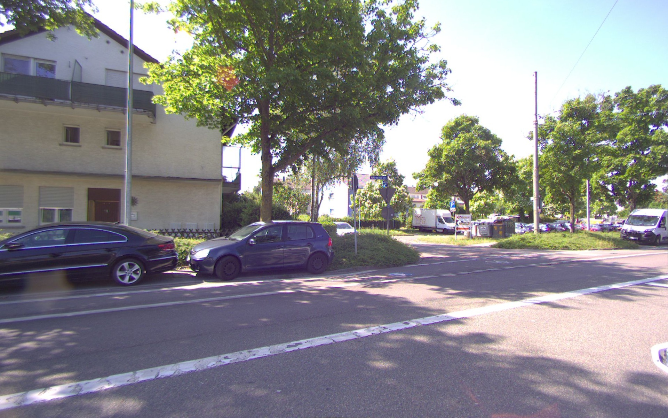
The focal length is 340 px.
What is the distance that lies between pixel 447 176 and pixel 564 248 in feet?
34.2

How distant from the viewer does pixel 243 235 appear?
9067mm

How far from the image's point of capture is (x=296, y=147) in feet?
40.6

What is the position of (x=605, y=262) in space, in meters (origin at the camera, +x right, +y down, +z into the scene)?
(8.91, 1.62, 11.34)

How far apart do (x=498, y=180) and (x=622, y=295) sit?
24.9m

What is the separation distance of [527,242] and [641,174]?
48.4 ft

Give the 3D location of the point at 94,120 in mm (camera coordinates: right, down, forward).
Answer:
(-11207, -4035, 15854)

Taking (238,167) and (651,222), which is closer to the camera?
(238,167)

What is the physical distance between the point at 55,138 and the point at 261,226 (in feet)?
40.9

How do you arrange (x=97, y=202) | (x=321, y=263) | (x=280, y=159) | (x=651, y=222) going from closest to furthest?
(x=321, y=263) → (x=280, y=159) → (x=97, y=202) → (x=651, y=222)

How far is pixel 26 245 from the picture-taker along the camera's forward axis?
6961 mm

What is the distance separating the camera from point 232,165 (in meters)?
19.3

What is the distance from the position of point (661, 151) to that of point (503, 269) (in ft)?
79.8

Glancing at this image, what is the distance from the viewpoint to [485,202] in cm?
5555

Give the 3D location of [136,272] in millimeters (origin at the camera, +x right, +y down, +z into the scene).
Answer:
(-4606, 1341, 7869)

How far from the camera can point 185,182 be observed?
56.8ft

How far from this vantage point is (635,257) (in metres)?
13.2

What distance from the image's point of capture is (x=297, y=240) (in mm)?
9785

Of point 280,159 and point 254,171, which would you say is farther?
point 254,171

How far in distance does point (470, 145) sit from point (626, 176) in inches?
580

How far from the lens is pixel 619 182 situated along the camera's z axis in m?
27.7

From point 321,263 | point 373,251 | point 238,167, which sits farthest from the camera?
point 238,167

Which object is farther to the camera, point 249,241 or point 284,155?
point 284,155
